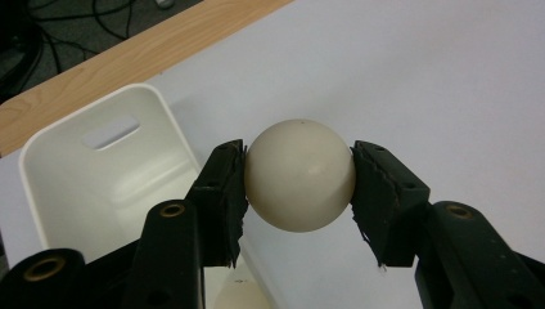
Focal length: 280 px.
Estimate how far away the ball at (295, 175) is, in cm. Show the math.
Physical size ≈ 3.7 cm
Edges: (244, 175), (354, 175)
Apparent size = 354 − 244 = 110 px
Depth = focal length × physical size / apparent size = 280 × 3.7 / 110 = 9.4 cm
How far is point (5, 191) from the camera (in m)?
0.271
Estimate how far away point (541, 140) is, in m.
0.256
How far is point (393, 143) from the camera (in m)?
0.263
